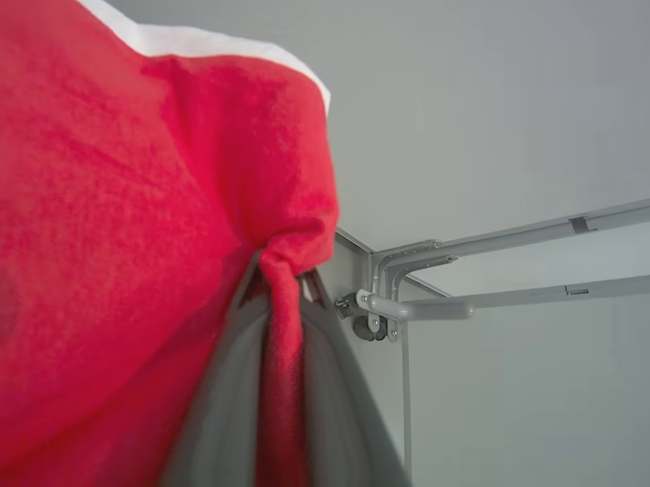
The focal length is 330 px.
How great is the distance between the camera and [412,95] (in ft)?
1.526

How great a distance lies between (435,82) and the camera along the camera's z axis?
44.4 centimetres

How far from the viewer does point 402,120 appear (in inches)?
19.83

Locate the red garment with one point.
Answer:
(56, 236)

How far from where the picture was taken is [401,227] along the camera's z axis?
761 mm

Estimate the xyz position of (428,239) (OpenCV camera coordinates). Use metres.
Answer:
(0.231, -0.011, 0.785)

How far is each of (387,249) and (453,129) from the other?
0.404 metres

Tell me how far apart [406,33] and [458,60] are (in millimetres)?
76

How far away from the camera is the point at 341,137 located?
538 millimetres

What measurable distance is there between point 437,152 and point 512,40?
188 mm

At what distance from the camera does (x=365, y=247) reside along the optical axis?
855 mm

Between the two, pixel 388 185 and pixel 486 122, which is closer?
pixel 486 122

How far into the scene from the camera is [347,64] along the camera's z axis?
0.424m

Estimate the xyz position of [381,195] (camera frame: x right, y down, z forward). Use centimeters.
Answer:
(10.8, -9.5, 66.5)

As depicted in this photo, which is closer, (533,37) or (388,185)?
(533,37)

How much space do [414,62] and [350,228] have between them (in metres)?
0.406

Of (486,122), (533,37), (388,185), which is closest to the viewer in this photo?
(533,37)

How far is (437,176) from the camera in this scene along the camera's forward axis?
59.7 cm
